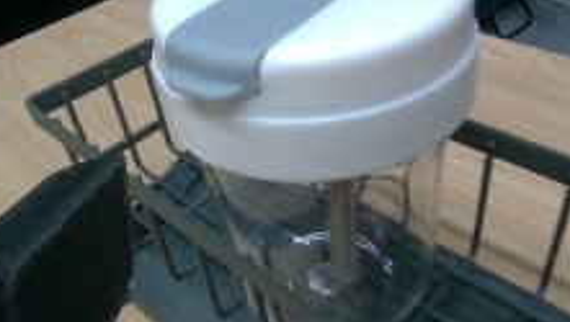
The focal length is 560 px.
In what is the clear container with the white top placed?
In a dark wire-style basket
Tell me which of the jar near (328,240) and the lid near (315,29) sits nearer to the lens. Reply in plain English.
Looks like the lid.
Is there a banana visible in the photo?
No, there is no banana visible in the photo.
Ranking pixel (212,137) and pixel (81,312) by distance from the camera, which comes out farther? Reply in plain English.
Looks like pixel (212,137).
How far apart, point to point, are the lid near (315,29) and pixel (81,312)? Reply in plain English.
Just about 7.1 cm.
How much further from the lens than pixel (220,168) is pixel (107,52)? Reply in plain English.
Around 34.6 cm, I think.
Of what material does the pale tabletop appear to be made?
The tabletop appears to be made of wood or a wood-effect laminate.
